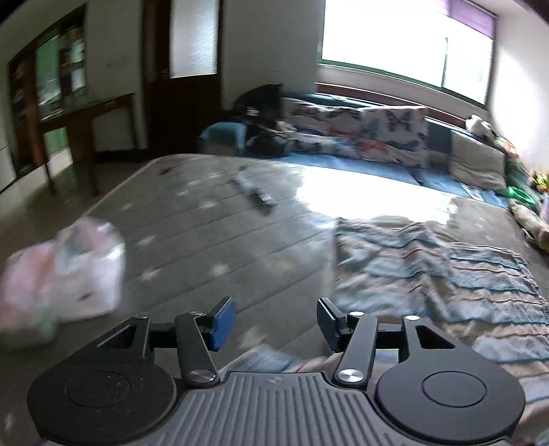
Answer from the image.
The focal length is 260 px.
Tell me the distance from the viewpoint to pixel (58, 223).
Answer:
145.9 centimetres
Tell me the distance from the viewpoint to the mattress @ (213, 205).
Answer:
40.8 centimetres
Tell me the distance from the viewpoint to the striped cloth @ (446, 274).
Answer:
30.4 centimetres
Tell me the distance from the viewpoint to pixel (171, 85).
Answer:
195.7 centimetres
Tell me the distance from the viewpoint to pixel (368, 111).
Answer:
157.8 centimetres
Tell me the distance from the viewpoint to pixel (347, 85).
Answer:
209.1 centimetres
